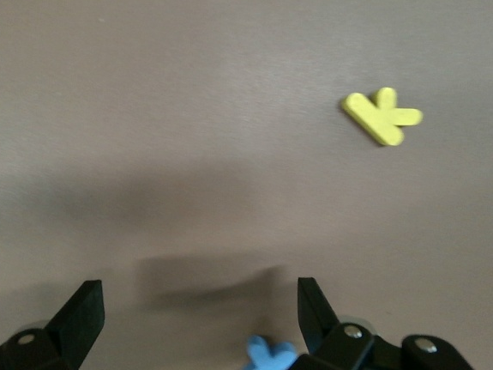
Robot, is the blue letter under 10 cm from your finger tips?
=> Yep.
